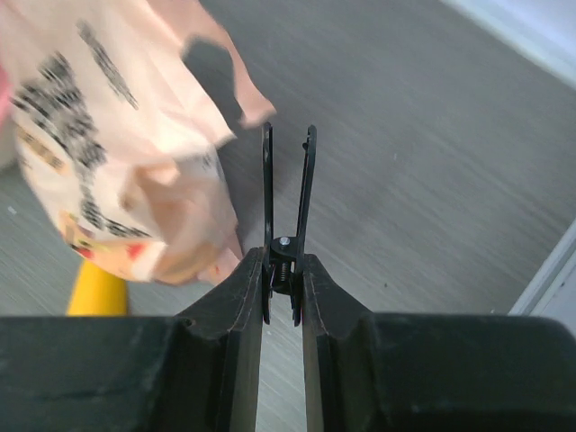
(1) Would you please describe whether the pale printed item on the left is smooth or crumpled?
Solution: It is crumpled, with creases and folds.
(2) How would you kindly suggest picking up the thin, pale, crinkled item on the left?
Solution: Pinch a loose edge gently
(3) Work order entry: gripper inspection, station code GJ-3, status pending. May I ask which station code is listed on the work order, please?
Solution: GJ-3
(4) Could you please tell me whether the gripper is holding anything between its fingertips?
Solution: No, nothing
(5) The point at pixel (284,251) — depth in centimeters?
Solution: 13.3cm.
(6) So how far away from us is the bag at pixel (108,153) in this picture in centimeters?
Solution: 21.4cm.
